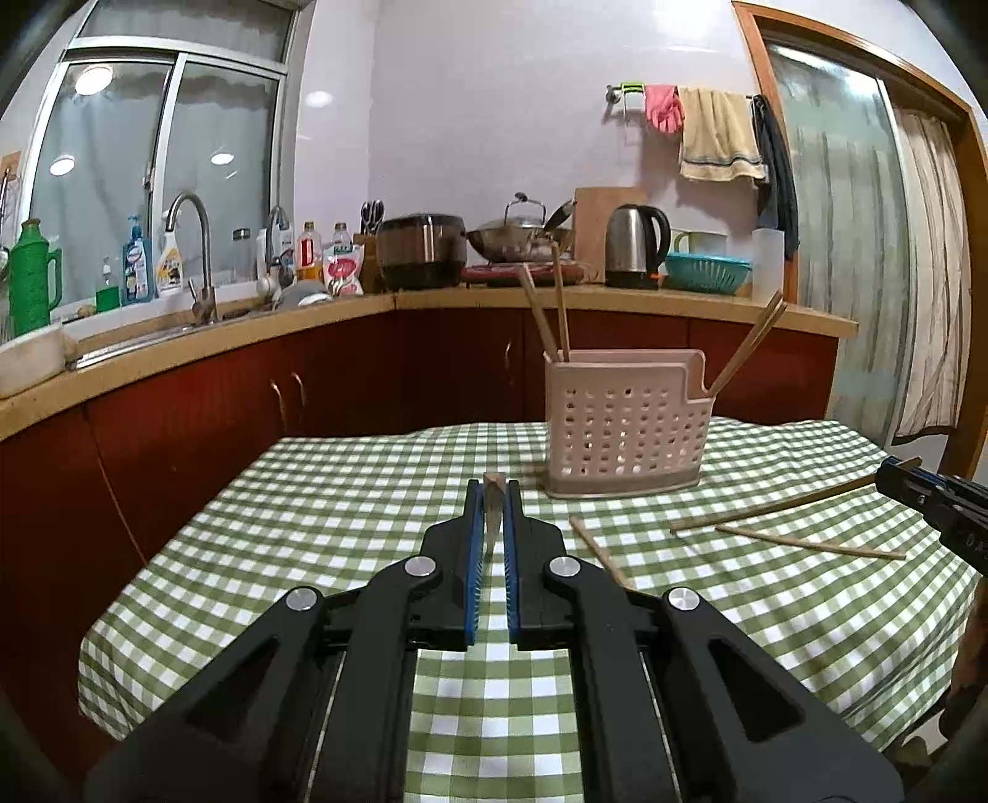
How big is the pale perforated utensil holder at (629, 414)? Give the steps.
Real size: about 15.7 cm
Edges: (629, 349), (629, 495)
Size in the image = 495 - 349 = 146 px
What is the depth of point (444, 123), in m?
1.272
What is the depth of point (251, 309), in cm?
101.1
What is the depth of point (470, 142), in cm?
126.5
